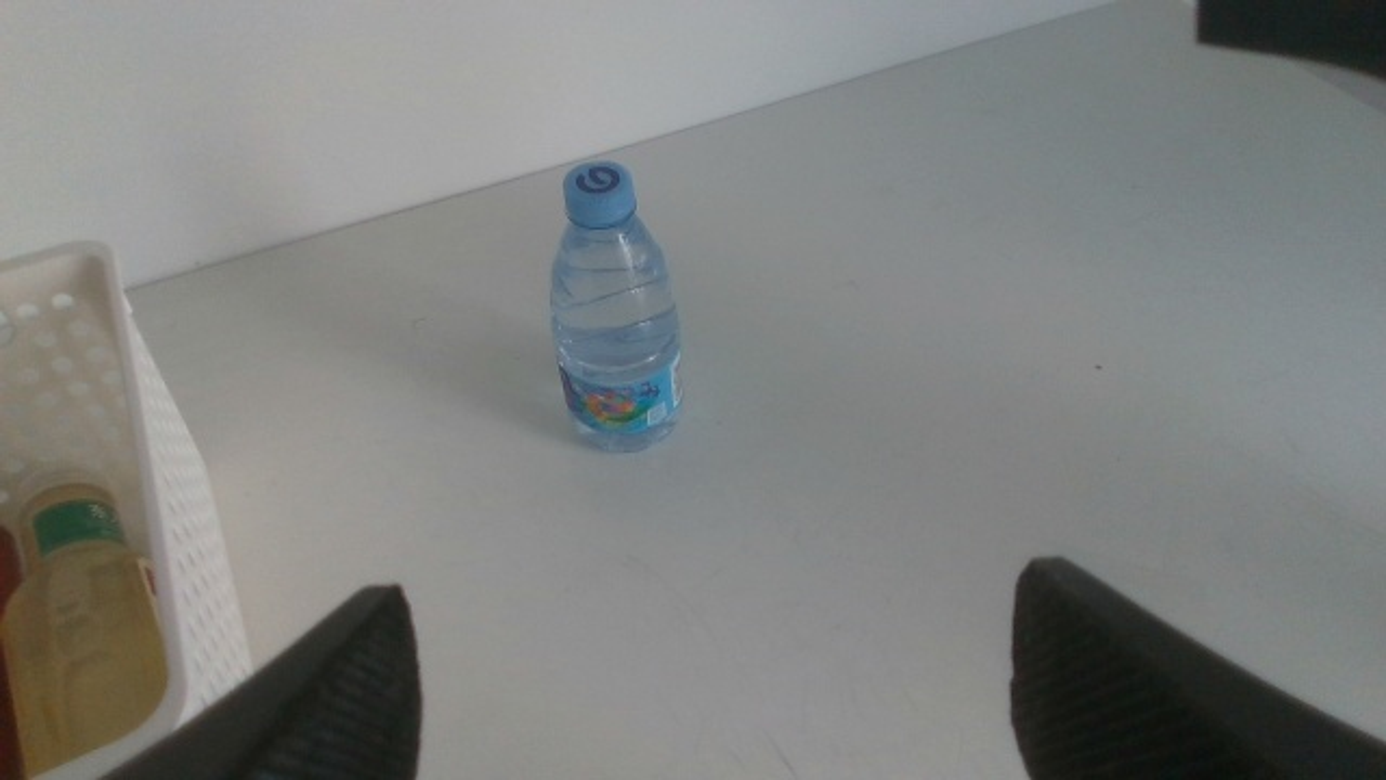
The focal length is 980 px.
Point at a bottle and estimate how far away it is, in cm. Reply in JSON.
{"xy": [613, 310], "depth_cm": 45.9}
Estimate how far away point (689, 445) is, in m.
0.526
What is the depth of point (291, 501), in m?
0.512
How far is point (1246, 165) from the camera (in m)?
0.668
